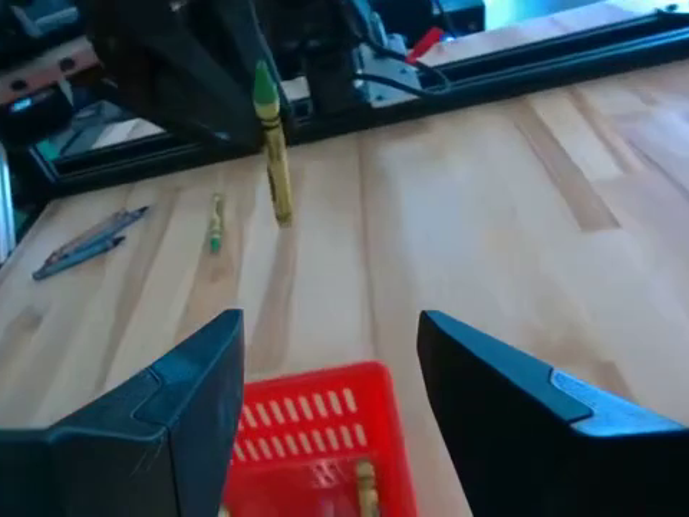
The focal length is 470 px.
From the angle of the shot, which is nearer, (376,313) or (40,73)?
(40,73)

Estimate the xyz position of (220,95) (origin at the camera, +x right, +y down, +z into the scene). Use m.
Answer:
(-0.042, -0.055, 0.155)

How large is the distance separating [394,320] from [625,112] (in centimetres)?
28.0

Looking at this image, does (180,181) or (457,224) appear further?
(180,181)

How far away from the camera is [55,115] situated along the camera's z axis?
0.191m

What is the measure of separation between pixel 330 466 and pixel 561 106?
14.68 inches

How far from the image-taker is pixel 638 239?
305 millimetres

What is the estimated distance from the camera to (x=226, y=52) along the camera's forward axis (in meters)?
0.163

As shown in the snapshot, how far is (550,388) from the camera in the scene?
0.073 meters

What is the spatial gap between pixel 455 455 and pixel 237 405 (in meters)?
0.044

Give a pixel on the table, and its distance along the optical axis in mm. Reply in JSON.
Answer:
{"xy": [338, 266], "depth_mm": 344}

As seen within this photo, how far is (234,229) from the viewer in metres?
0.407

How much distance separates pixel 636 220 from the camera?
31.7cm

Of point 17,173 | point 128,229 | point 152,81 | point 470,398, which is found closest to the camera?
point 470,398

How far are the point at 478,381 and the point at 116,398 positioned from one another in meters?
0.058

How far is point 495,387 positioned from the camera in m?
0.077

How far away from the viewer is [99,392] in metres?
0.299

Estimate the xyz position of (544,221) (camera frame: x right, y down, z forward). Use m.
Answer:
(0.136, -0.025, 0.334)
